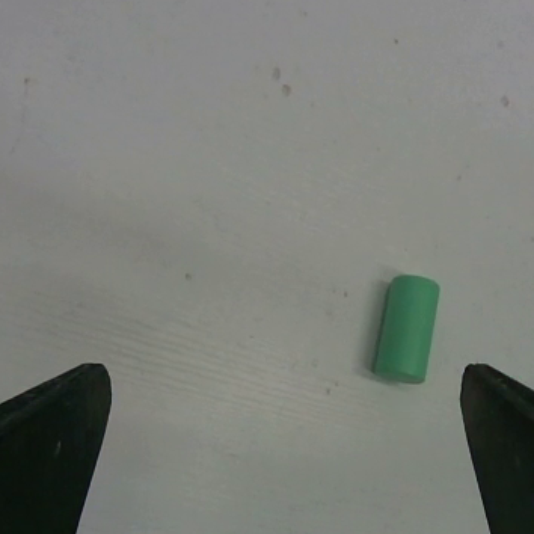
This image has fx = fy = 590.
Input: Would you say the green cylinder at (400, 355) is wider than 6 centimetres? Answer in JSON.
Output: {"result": false}
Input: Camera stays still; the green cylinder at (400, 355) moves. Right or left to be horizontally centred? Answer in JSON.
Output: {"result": "left"}
